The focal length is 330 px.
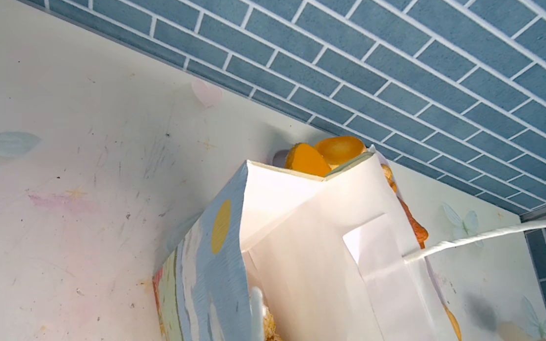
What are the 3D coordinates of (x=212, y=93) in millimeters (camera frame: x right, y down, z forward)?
(-105, -117, 569)

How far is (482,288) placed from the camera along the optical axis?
674 millimetres

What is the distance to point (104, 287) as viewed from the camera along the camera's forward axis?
352 millimetres

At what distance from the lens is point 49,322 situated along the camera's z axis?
311 millimetres

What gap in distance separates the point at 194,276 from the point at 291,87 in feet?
1.470

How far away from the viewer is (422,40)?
0.530 m

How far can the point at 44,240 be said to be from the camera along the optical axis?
346 millimetres

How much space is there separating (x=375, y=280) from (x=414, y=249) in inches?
1.31

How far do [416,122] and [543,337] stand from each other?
49.4cm

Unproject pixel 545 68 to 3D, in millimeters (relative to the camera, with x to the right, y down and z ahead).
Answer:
(407, -138, 559)

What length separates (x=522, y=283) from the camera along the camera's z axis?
0.748 m

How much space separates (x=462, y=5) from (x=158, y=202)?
471 mm

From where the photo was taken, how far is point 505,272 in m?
0.739

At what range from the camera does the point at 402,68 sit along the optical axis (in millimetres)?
571

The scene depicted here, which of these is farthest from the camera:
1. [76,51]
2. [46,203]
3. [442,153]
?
[442,153]

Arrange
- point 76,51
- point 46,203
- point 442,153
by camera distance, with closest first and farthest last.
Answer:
point 46,203 < point 76,51 < point 442,153

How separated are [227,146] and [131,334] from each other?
0.953ft

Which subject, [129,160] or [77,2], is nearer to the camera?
[129,160]

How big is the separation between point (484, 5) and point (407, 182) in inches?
12.72

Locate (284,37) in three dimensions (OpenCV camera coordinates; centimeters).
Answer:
(1.4, -18.4, 53.5)

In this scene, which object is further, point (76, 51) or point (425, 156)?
point (425, 156)

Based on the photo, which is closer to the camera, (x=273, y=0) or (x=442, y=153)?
(x=273, y=0)

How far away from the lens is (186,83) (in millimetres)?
552
